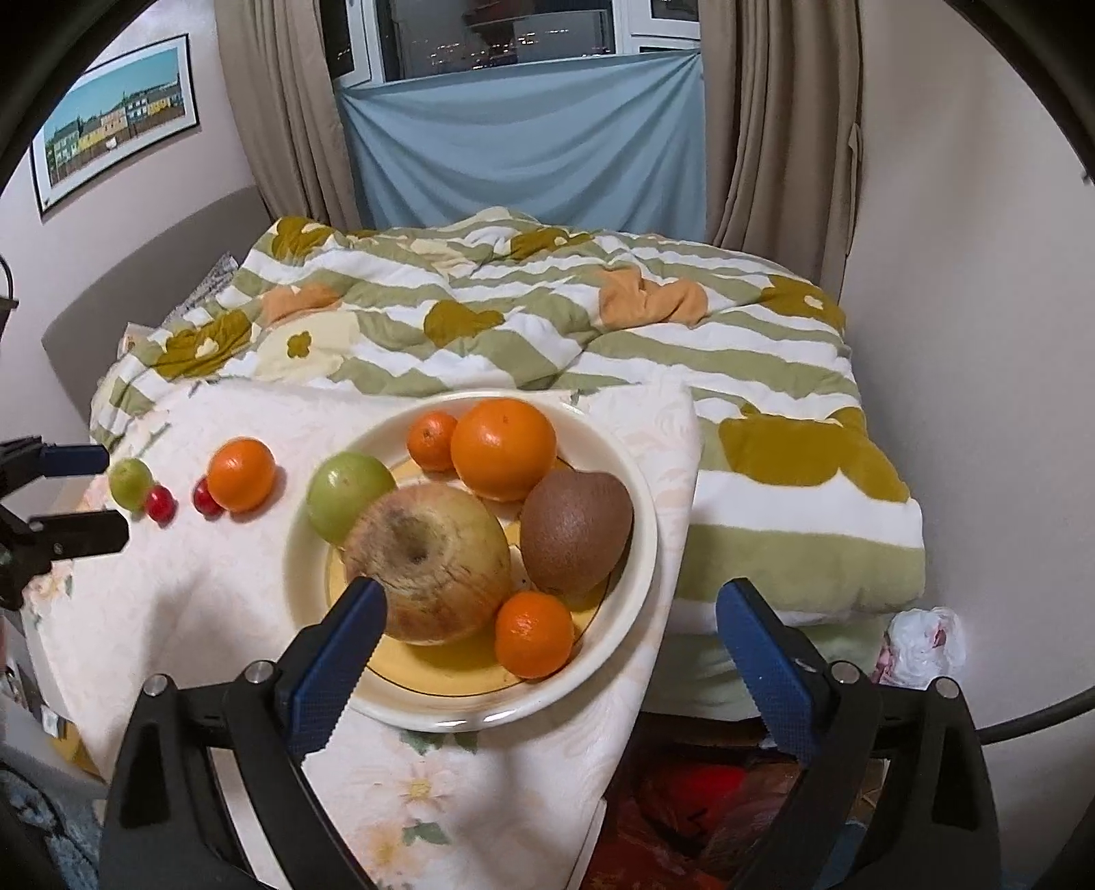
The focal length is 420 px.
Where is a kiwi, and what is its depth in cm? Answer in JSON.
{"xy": [575, 517], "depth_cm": 18.5}
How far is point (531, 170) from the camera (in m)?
1.18
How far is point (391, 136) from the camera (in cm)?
113.5
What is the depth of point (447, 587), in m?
0.15
